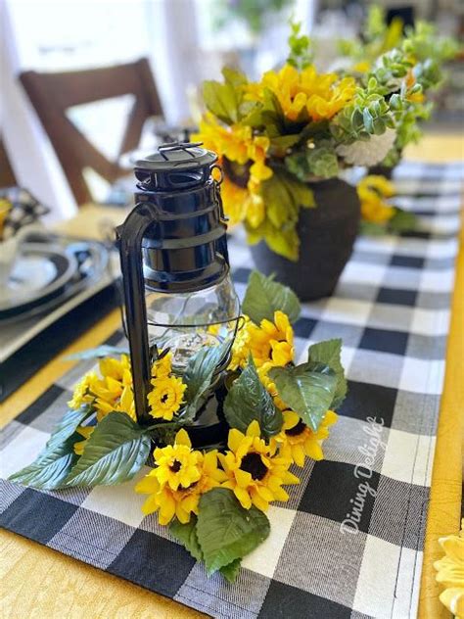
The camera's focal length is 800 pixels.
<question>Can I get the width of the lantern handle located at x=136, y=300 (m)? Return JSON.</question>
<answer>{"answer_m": 0.016}</answer>
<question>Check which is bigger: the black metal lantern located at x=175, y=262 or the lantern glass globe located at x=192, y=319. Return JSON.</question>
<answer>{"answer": "black metal lantern"}</answer>
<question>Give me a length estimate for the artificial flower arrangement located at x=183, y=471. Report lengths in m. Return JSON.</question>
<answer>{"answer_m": 0.302}</answer>
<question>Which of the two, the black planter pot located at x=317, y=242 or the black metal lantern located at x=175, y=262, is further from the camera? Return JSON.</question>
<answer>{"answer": "black planter pot"}</answer>
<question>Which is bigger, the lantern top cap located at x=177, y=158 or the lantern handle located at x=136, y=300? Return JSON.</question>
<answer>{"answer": "lantern handle"}</answer>
